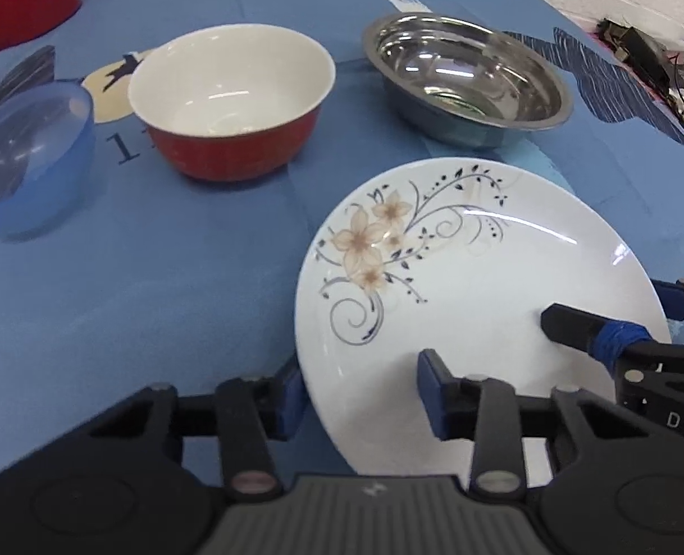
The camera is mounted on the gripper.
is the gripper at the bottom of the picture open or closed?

it's open, with a gap between its two fingers.

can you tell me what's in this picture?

a black gripper reaches over a white floral plate on a blue cloth, with a red and white bowl, a shiny metal bowl and a translucent blue container nearby, and part of another black gripper at the right.

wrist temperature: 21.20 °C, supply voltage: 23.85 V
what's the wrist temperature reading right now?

the wrist temperature is 21.20 °C.

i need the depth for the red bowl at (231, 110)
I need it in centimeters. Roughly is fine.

about 24 centimetres

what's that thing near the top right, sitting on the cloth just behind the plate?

a shiny metal bowl

